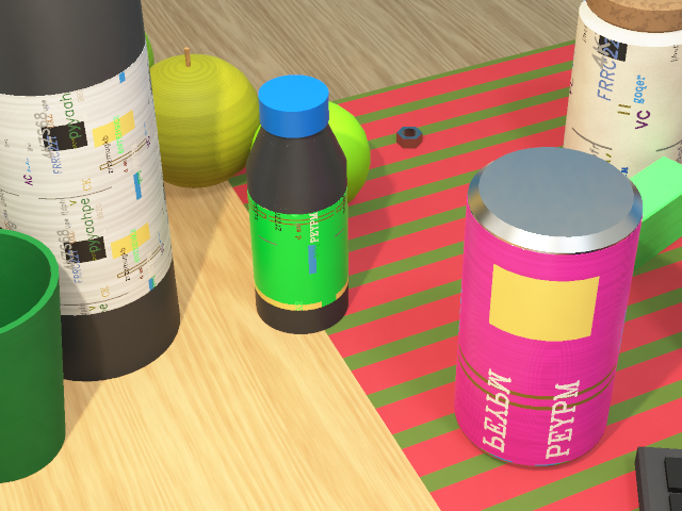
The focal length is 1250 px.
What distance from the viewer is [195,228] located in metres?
0.65

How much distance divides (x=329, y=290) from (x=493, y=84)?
24.2 centimetres

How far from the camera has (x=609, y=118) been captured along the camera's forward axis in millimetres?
634

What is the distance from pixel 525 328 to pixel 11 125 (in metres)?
0.21

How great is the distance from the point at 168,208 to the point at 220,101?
0.07 m

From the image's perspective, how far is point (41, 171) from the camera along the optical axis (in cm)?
49.4

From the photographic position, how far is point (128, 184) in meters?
0.51

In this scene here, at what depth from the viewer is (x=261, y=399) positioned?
1.822 ft

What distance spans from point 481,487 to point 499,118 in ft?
0.93

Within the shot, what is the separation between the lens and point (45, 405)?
1.655ft

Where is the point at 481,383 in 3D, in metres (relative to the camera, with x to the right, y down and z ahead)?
(0.056, 0.052, 0.503)

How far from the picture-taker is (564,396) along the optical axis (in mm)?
492

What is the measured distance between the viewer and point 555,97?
751 mm

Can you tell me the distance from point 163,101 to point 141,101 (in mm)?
137

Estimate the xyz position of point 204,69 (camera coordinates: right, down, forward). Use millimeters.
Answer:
(-71, -96, 649)

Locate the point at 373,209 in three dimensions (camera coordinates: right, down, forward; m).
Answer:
(0.017, -0.025, 0.665)

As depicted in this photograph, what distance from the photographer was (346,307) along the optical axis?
0.60m
